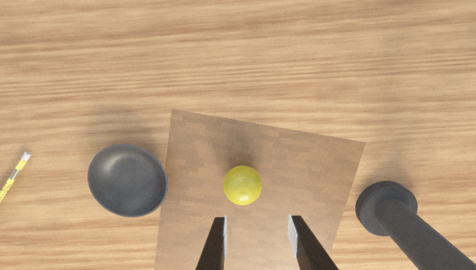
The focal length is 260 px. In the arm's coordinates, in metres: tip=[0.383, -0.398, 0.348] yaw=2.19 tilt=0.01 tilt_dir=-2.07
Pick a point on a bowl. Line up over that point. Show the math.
Bowl: at (127, 180)
Spot straight below the gripper: (243, 117)
Error right in the image ≈ -0.182 m
Error up in the image ≈ -0.096 m
Image right, in the arm's axes = (cos(yaw), sin(yaw)) = (cos(2.19), sin(2.19)) = (-0.580, 0.814)
Image up, in the arm's axes = (-sin(yaw), cos(yaw)) = (-0.814, -0.580)
Move = error right · image right + error up · image up = -0.182 · (-0.580, 0.814) + (-0.096) · (-0.814, -0.580) = (0.184, -0.092) m
Target = tip + move = (0.383, -0.398) + (0.184, -0.092) = (0.567, -0.490) m
Distance to move = √(0.184² + (-0.092)²) = 0.206 m
Lined up before moving (within 0.02 m)? 0.206 ≥ 0.02, so no
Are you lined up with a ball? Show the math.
Ball: at (242, 185)
Spot straight below the gripper: (243, 117)
Error right in the image ≈ -0.004 m
Error up in the image ≈ -0.083 m
Image right, in the arm's axes = (cos(yaw), sin(yaw)) = (cos(2.19), sin(2.19)) = (-0.580, 0.814)
Image up, in the arm's axes = (-sin(yaw), cos(yaw)) = (-0.814, -0.580)
Move = error right · image right + error up · image up = -0.004 · (-0.580, 0.814) + (-0.083) · (-0.814, -0.580) = (0.070, 0.045) m
Target = tip + move = (0.383, -0.398) + (0.070, 0.045) = (0.453, -0.353) m
Distance to move = √(0.070² + 0.045²) = 0.083 m
Lined up (within 0.02 m)? 0.083 ≥ 0.02, so no
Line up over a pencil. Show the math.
Pencil: at (14, 174)
Spot straight below the gripper: (243, 117)
Error right in the image ≈ -0.351 m
Error up in the image ≈ -0.081 m
Image right, in the arm's axes = (cos(yaw), sin(yaw)) = (cos(2.19), sin(2.19)) = (-0.580, 0.814)
Image up, in the arm's axes = (-sin(yaw), cos(yaw)) = (-0.814, -0.580)
Move = error right · image right + error up · image up = -0.351 · (-0.580, 0.814) + (-0.081) · (-0.814, -0.580) = (0.270, -0.239) m
Target = tip + move = (0.383, -0.398) + (0.270, -0.239) = (0.653, -0.637) m
Distance to move = √(0.270² + (-0.239)²) = 0.361 m
Lined up before moving (within 0.02 m)? 0.361 ≥ 0.02, so no
